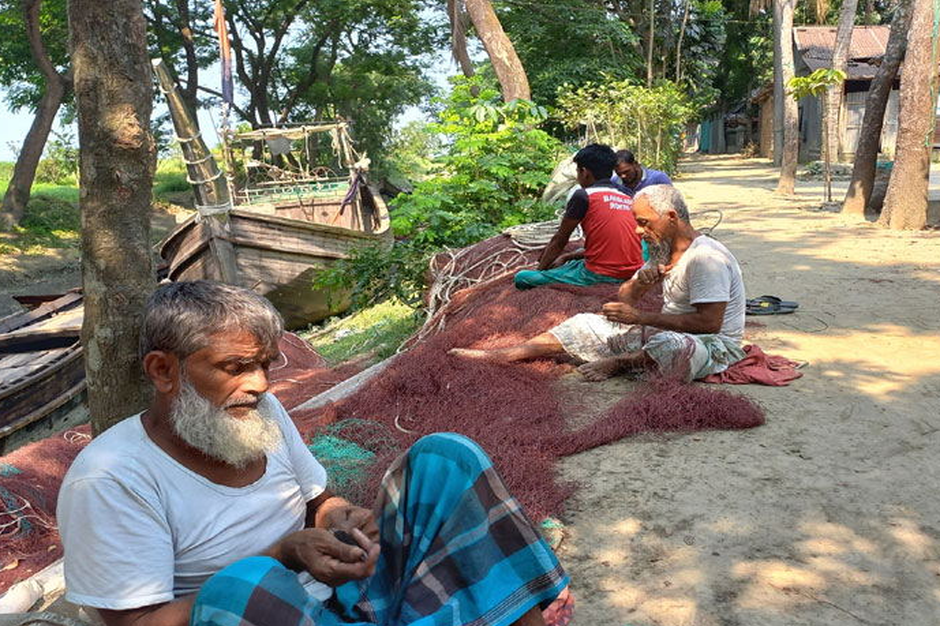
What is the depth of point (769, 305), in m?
6.008
